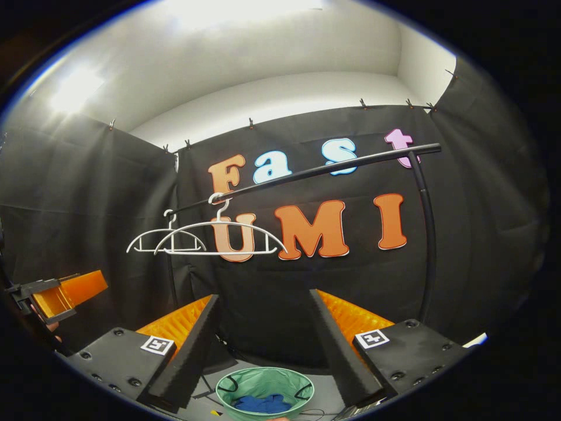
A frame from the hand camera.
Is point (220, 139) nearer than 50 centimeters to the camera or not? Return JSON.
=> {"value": false}
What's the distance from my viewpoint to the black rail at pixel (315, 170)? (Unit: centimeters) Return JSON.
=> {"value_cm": 36.6}
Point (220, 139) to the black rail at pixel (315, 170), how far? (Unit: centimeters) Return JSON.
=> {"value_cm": 115.9}
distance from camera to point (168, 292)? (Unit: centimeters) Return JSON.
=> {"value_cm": 96.7}
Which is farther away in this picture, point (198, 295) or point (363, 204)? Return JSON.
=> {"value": "point (198, 295)"}
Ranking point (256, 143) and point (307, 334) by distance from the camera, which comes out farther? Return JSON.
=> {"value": "point (256, 143)"}
